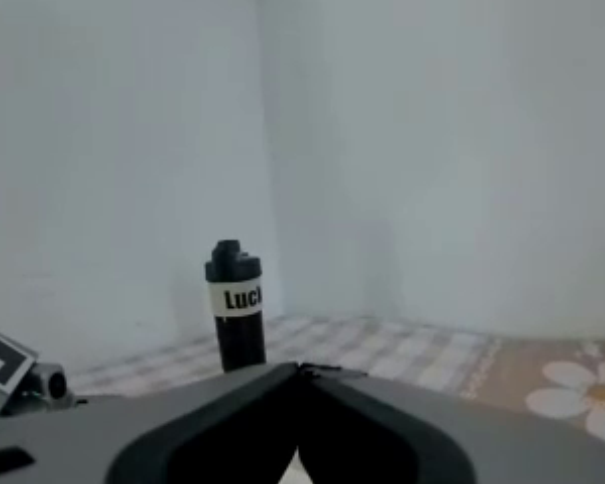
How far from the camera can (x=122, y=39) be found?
1.811ft

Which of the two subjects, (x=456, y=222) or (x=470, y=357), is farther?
(x=456, y=222)

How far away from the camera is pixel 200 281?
697mm

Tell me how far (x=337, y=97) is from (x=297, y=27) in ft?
0.939

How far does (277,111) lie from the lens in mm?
817

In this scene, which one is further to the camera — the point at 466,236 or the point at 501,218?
the point at 466,236

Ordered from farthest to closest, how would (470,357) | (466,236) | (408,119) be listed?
(408,119) → (466,236) → (470,357)

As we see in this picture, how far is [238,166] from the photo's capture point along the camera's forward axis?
78.4 centimetres

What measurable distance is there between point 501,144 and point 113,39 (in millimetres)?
843

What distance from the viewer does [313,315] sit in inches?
28.54

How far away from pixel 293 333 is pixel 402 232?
0.308 metres

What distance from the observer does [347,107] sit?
2.150ft

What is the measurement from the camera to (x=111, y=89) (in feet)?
1.797

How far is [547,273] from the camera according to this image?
0.422m

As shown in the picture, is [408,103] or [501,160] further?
[408,103]

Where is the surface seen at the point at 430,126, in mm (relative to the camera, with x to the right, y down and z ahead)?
(249, -221, 532)

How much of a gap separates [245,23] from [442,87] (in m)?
0.675

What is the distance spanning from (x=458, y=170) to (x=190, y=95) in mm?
644

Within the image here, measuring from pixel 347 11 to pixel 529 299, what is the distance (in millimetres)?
742

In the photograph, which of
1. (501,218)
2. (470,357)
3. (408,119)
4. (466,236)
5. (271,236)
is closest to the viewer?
(470,357)

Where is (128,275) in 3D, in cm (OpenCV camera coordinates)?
(-36.2, 7.4, 57.9)

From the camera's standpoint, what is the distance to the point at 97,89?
526 millimetres

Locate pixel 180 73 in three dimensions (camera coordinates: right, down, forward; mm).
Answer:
(-310, -421, 661)
